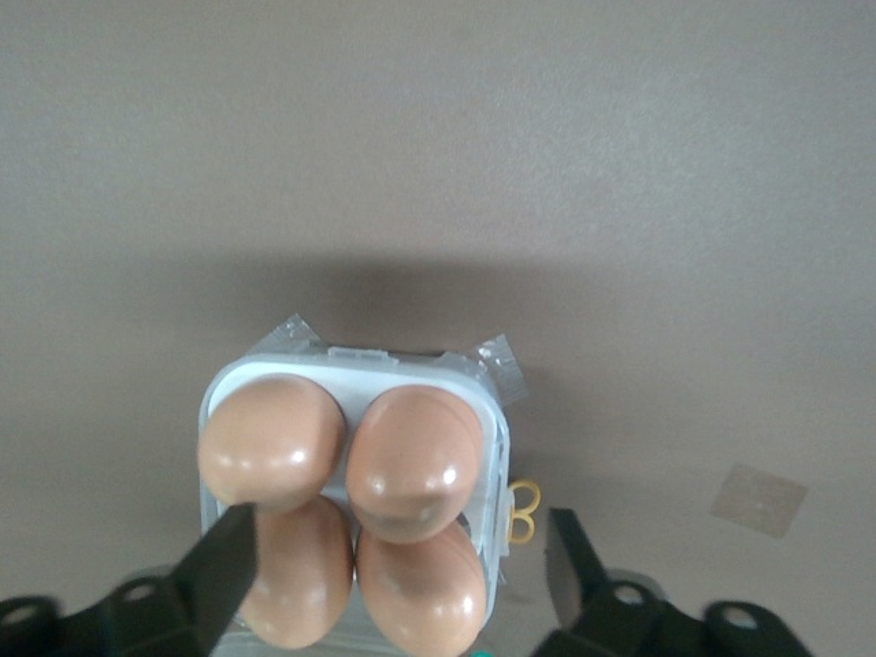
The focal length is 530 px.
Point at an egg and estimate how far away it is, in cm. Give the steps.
Location: (414, 459)
Edges: (388, 541), (439, 388)
Apparent span = √((439 − 388)² + (541 − 388)²) = 161 px
Actual span ≈ 4.7 cm
Depth = focal length × actual span / apparent span = 530 × 4.7 / 161 = 15.5 cm
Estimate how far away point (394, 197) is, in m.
0.191
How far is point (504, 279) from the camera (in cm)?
19.3
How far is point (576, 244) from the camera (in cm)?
18.8
